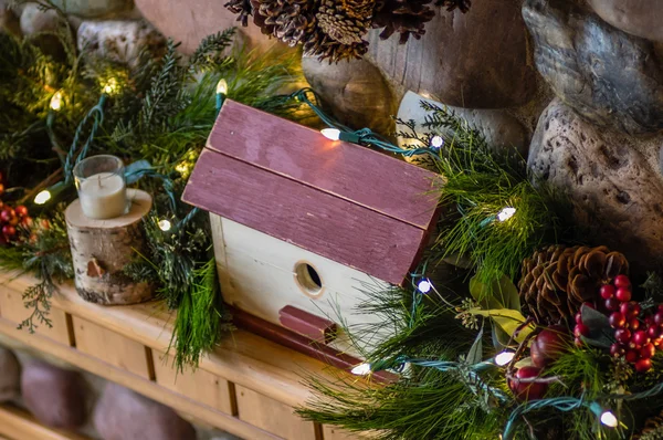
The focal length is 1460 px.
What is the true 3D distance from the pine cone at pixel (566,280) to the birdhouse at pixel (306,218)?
0.27 m.
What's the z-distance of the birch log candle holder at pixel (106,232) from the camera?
1.56 m.
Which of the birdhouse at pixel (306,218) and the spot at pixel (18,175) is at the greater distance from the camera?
The spot at pixel (18,175).
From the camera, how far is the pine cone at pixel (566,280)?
1.32 m.
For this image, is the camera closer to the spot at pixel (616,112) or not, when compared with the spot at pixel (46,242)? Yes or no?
Yes.
